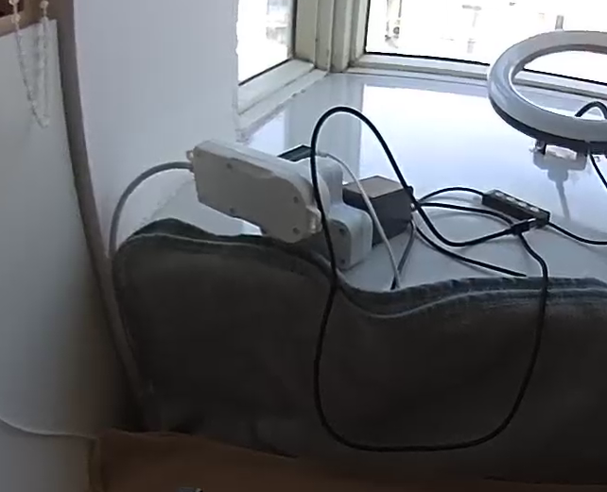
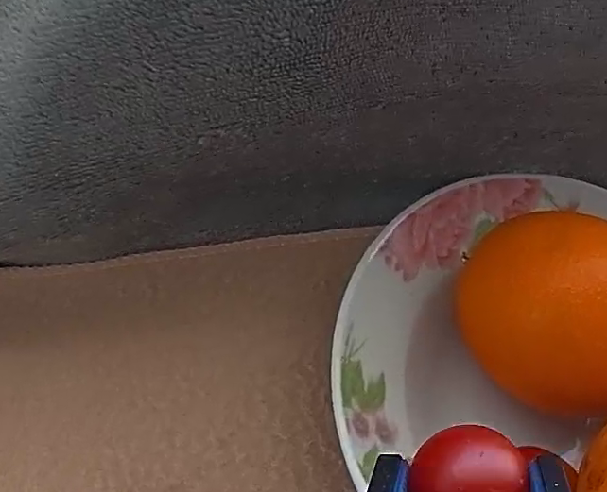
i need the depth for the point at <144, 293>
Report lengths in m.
approx. 0.194 metres

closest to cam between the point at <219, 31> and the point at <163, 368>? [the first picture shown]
the point at <163, 368>

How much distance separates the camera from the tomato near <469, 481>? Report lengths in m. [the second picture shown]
approx. 0.100 metres

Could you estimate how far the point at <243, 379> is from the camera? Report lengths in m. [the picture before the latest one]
approx. 0.479 metres

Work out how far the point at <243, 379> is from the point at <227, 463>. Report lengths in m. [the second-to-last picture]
approx. 0.084 metres

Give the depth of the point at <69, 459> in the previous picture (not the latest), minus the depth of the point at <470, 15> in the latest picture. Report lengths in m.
0.315 metres

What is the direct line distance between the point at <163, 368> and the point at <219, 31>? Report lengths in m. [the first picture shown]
approx. 0.358 metres

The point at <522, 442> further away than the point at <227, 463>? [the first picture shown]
no

